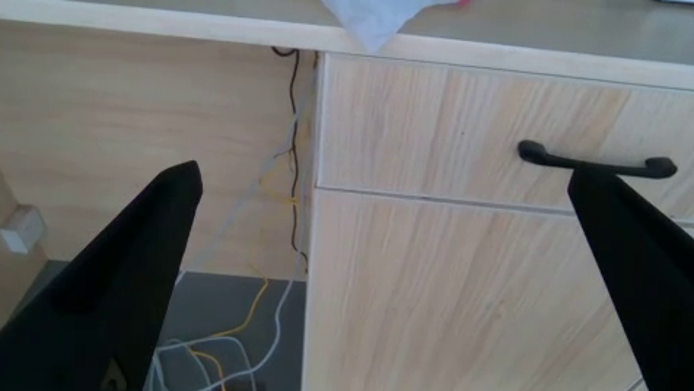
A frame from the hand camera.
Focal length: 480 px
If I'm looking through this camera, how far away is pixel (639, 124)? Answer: 37.4 cm.
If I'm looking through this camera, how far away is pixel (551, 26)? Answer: 36.3 cm.
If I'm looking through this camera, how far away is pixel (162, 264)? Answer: 10.7 cm.
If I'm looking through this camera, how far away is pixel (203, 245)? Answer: 126.1 cm.
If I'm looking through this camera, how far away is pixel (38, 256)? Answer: 127.9 cm.
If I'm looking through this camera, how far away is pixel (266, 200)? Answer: 112.6 cm.
